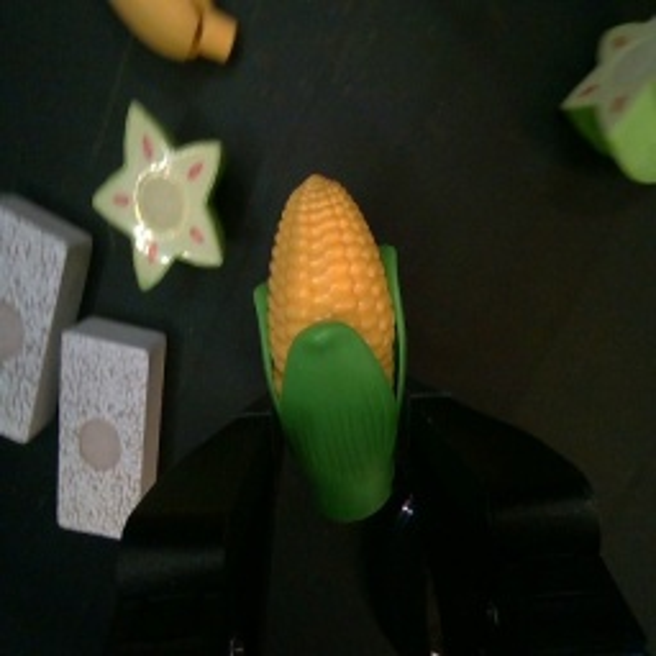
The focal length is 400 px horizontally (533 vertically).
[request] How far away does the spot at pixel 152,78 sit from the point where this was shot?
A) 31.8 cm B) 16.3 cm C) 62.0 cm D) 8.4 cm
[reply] B
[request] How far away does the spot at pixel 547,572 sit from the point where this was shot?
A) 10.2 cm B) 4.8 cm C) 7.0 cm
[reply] C
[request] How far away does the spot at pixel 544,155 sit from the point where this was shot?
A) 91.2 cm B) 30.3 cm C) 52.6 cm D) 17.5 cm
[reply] D
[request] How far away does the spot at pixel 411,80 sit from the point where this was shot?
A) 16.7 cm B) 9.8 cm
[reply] A
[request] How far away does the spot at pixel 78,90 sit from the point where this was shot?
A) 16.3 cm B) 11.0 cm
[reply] A
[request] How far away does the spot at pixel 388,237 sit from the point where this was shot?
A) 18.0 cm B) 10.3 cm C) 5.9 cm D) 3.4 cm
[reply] A
